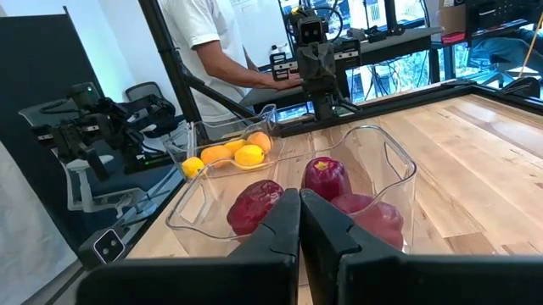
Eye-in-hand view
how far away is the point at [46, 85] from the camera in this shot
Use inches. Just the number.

73.6

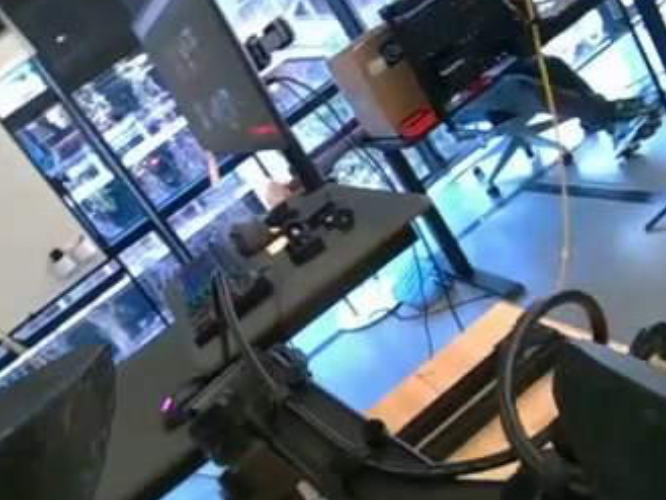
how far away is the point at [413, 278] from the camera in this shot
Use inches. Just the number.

131.2

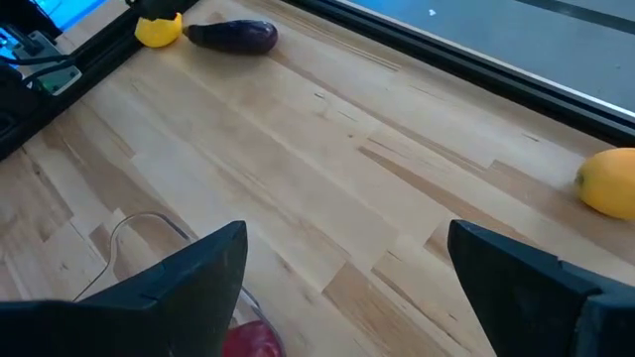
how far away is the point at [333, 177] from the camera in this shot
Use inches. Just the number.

13.3

